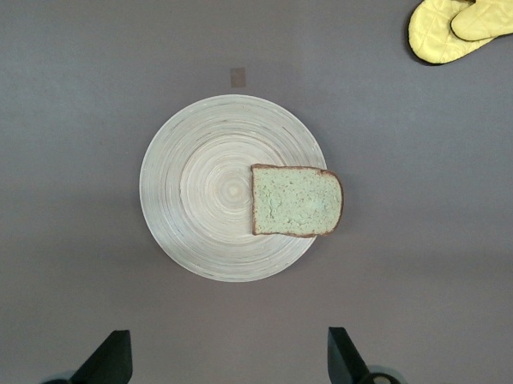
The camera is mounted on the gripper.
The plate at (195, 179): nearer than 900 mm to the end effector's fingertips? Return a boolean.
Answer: True
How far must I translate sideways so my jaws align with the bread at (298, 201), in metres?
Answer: 0.081 m right
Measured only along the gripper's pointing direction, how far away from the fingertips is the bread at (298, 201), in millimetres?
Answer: Around 357 mm
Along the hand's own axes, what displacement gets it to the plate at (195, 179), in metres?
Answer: 0.085 m left, then 0.077 m up, then 0.397 m forward
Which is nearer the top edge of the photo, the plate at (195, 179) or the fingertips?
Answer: The plate at (195, 179)
